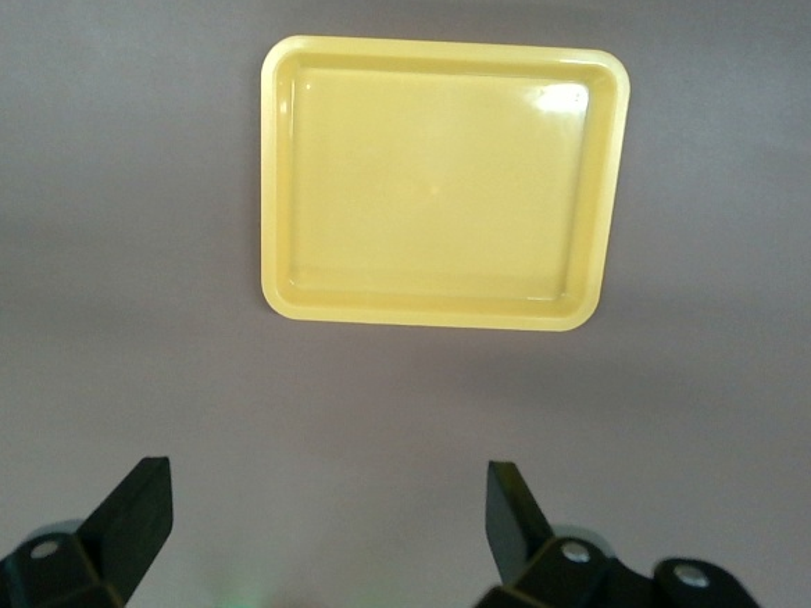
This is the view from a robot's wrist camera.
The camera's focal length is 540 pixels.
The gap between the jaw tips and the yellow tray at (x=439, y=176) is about 40.4 cm.
